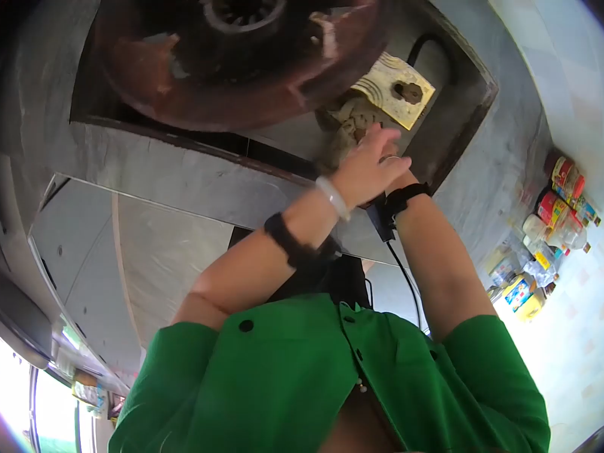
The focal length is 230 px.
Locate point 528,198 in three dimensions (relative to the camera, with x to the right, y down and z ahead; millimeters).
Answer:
(771, -101, 504)

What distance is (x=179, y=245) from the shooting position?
4.434ft

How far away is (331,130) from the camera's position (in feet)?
1.382

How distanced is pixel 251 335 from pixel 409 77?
1.352 ft

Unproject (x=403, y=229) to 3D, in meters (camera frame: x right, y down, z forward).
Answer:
(0.147, 0.005, 0.314)

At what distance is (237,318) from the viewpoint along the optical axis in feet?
0.636

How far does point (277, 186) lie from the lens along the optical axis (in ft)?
1.128

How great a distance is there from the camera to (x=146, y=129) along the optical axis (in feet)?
0.818

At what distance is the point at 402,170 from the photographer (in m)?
0.261

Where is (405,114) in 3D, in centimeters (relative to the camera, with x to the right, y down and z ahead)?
(17.3, -19.0, 33.0)

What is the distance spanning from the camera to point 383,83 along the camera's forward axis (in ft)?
0.976

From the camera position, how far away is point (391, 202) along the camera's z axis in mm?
335

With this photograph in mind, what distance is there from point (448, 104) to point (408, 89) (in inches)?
8.25

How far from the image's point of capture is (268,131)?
46.5cm

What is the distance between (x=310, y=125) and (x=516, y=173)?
0.566 meters

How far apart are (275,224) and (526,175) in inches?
28.71
